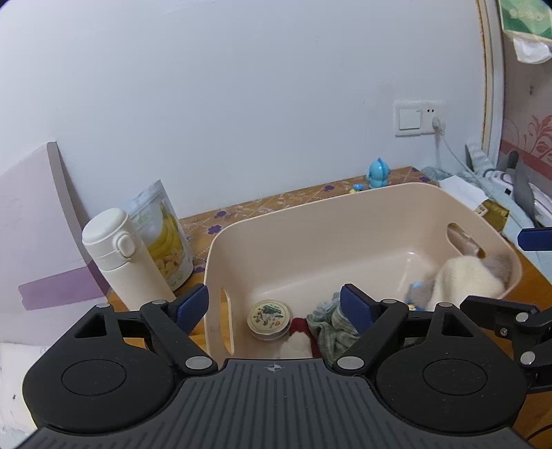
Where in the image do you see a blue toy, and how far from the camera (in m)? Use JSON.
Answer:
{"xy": [378, 173], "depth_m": 0.500}

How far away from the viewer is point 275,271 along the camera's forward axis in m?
0.341

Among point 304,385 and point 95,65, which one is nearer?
point 304,385

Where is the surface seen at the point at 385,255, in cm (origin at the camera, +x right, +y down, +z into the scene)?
(16.4, 4.2, 35.6)

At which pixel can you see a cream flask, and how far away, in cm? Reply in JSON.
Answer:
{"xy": [124, 256], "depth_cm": 23.0}

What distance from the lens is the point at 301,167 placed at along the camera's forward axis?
1.857ft

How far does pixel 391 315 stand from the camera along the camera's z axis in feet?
0.284

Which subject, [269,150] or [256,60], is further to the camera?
[269,150]

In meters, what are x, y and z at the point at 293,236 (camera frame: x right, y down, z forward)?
(0.023, 0.013, 0.319)

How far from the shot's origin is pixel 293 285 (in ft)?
1.149

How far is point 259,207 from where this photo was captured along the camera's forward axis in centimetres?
55.6

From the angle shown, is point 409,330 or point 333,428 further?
point 409,330

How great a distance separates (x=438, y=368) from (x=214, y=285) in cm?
21.7

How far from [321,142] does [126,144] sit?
0.422 m

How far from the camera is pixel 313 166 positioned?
569mm

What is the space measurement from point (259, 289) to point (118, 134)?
1.393 feet

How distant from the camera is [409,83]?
1.617ft

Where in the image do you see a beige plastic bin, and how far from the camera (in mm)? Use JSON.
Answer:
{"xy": [311, 221], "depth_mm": 313}

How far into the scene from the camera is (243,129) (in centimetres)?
49.8

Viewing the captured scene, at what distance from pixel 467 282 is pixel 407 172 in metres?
0.460

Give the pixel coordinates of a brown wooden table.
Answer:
[276, 207]
